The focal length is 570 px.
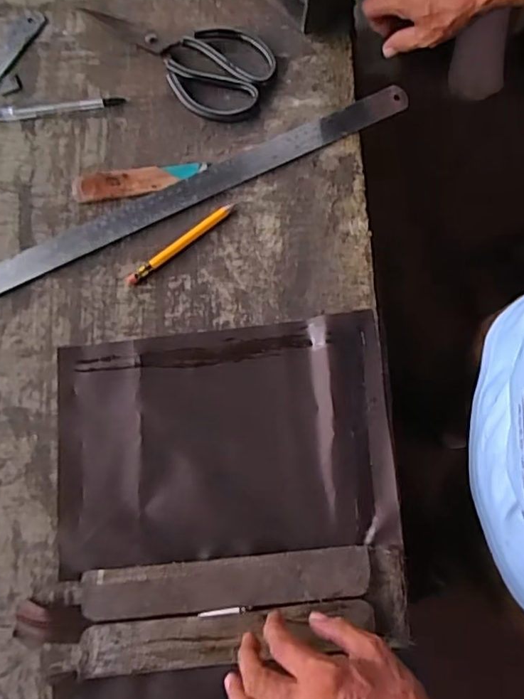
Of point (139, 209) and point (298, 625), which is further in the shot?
point (139, 209)

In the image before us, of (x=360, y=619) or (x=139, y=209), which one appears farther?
(x=139, y=209)

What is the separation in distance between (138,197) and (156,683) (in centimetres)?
43.3

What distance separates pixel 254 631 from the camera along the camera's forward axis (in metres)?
0.468

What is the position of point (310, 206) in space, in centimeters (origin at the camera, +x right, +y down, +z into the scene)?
(4.9, -14.2, 55.5)

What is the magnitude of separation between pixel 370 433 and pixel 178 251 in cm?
25.1

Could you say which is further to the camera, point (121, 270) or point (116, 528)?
point (121, 270)

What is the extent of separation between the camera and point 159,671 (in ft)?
1.560

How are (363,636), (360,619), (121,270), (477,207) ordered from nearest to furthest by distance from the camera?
(363,636)
(360,619)
(121,270)
(477,207)

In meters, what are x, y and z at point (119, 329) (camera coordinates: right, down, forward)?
(-0.132, -0.019, 0.546)

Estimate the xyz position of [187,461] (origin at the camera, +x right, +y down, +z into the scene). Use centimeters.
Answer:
(-6.5, 9.9, 51.0)

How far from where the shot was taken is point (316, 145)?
1.865 feet

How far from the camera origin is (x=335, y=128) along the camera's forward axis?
57.3cm

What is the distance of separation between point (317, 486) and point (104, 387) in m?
0.212

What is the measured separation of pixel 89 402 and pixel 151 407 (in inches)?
2.28

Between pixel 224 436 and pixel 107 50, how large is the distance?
42.5 cm

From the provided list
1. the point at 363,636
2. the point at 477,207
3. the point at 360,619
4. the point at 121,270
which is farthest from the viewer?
the point at 477,207

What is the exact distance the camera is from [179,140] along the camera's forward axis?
58.2 centimetres

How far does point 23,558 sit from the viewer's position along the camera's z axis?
50.9cm

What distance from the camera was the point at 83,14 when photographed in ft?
2.024

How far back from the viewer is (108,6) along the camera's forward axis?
2.054 ft

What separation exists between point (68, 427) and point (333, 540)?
256 millimetres

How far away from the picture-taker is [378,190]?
136.8 cm
